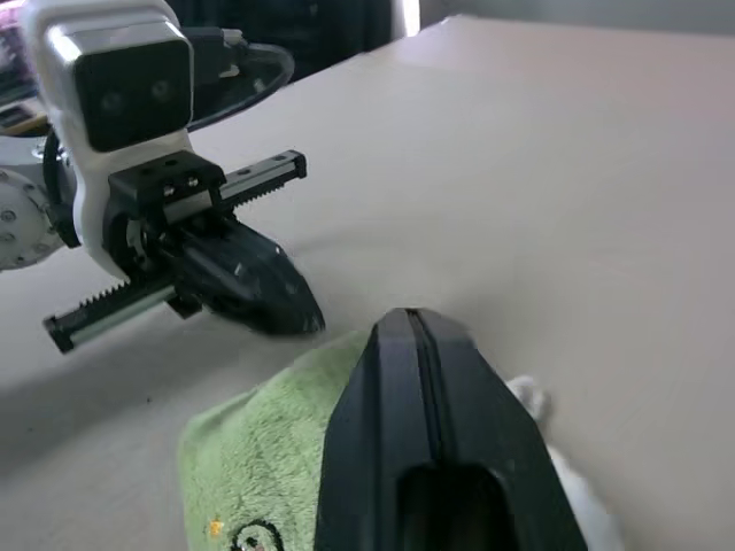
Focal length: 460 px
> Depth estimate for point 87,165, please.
~17.5 cm
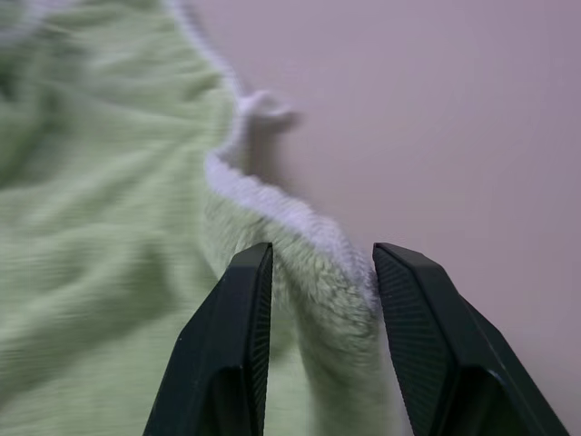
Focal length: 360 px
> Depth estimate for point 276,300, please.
~10.2 cm
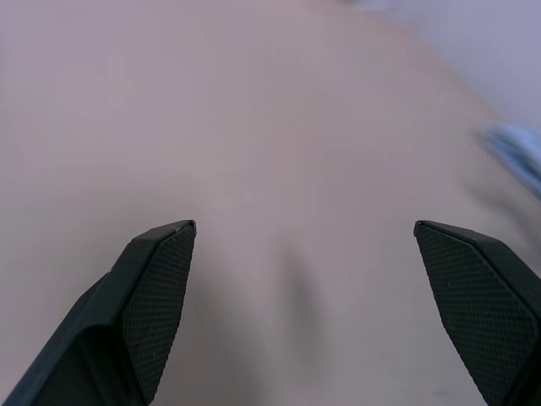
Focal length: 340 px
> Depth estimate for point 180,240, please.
~9.0 cm
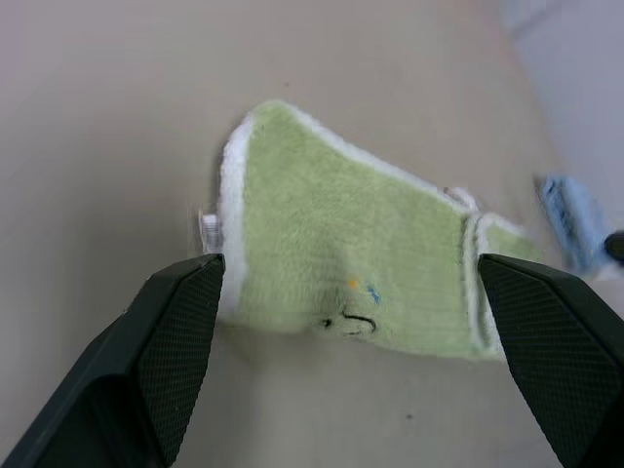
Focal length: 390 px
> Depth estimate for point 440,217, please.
~25.4 cm
